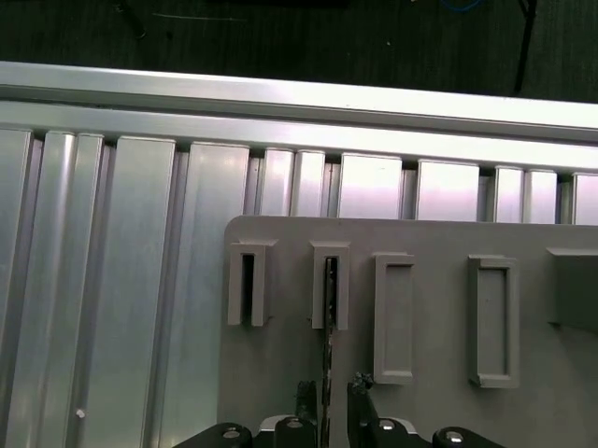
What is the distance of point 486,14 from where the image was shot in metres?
0.988

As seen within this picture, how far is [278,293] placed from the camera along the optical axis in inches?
7.11

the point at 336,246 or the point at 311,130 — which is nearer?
the point at 336,246

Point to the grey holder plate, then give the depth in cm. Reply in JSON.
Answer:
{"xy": [431, 251], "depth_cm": 18.0}

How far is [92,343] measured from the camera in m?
0.187

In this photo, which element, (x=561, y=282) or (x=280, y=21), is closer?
(x=561, y=282)

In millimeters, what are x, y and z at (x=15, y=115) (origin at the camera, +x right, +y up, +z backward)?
(-148, 60, -191)

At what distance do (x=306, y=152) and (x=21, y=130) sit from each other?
5.91 inches

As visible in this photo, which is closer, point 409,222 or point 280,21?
point 409,222

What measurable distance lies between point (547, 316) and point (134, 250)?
0.207 m

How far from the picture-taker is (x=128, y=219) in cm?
18.9

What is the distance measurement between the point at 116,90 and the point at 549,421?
0.272 metres

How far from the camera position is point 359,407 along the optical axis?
0.431ft

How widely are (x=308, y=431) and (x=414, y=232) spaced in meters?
0.106

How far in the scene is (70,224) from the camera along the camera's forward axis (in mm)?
189

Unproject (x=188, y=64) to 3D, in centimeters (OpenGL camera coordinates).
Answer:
(-29.8, 44.8, -100.3)

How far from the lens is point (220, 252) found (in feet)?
0.614

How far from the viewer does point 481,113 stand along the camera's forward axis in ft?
0.618
